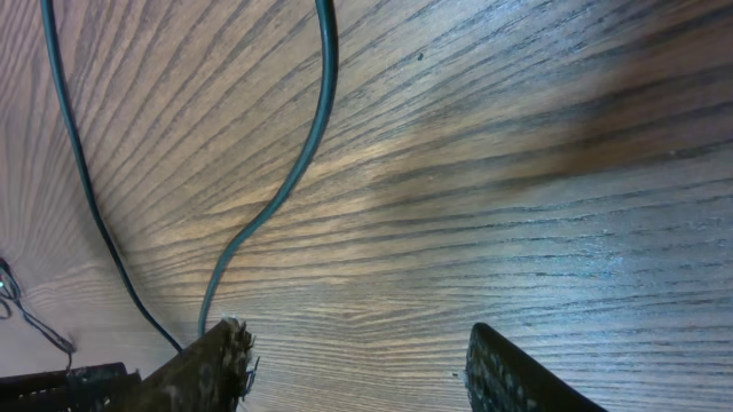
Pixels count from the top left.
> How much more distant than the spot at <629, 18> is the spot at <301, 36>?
4.0 cm.
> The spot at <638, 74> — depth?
8.5 cm.
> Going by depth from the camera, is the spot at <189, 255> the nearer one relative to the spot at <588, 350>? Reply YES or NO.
NO.
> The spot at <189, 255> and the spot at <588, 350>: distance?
21.5 cm.
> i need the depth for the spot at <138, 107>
18.4 cm.
